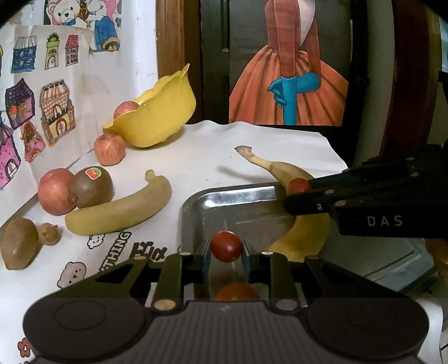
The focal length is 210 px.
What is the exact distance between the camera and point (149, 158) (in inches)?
14.46

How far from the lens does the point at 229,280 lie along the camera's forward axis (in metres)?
0.162

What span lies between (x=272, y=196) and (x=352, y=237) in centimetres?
11.0

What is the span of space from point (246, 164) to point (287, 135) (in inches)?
7.55

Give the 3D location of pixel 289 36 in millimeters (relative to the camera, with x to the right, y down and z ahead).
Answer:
(257, -631, 624)

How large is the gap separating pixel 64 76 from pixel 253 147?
39.0 cm

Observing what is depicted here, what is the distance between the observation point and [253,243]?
0.198 m

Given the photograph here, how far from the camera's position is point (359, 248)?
0.591 ft

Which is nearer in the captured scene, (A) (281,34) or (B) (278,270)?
(B) (278,270)

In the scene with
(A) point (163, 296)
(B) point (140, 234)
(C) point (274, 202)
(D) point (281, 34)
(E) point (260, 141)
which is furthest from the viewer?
(D) point (281, 34)

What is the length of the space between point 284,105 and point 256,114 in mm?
133

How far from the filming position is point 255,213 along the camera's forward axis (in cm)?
23.7

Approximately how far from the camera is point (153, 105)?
0.311 m

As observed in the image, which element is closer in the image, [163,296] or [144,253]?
[163,296]

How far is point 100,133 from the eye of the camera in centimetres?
37.4

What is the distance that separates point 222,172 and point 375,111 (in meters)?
0.961

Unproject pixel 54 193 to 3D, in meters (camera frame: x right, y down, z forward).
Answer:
(-0.221, -0.001, 0.201)

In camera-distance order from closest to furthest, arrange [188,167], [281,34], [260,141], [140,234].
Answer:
[140,234]
[188,167]
[260,141]
[281,34]

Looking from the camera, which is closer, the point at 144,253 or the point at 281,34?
the point at 144,253

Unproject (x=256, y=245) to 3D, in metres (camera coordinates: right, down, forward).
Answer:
(0.030, 0.050, 0.196)

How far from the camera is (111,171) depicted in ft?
1.084

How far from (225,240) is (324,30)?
0.980m

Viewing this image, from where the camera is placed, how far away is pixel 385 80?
638mm
